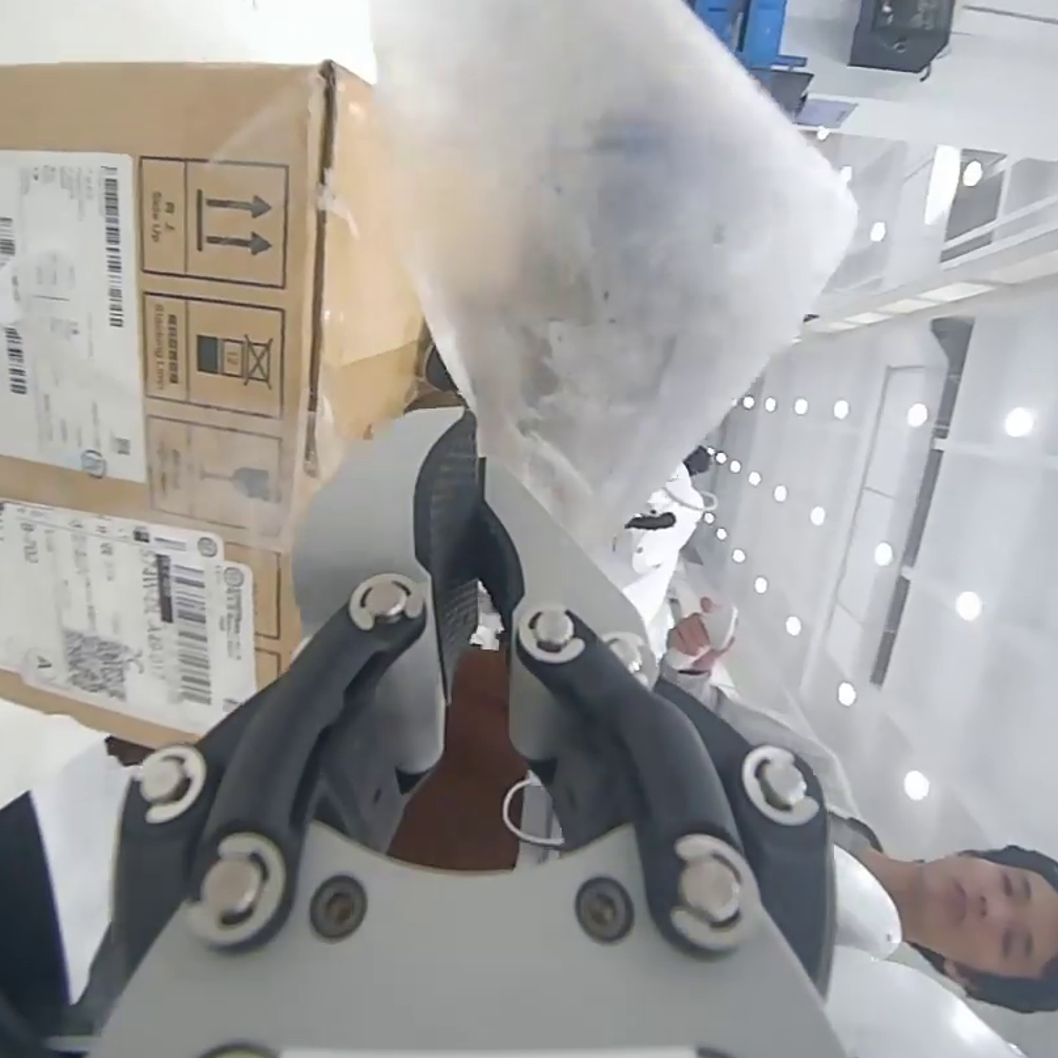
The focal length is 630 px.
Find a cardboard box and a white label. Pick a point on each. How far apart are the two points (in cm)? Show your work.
Cardboard box: pixel (159, 295), depth ≈ 18.6 cm
White label: pixel (24, 246), depth ≈ 19.3 cm
Gap in the image plane ≈ 5.2 cm
Depth gap = 19.3 - 18.6 = 0.7 cm
Straight-line distance = √(gap in the image plane² + depth gap²) = √(5.2² + 0.7²) = 5.2 cm
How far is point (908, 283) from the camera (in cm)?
582.5
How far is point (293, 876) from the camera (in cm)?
6.1
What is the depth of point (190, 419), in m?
0.195
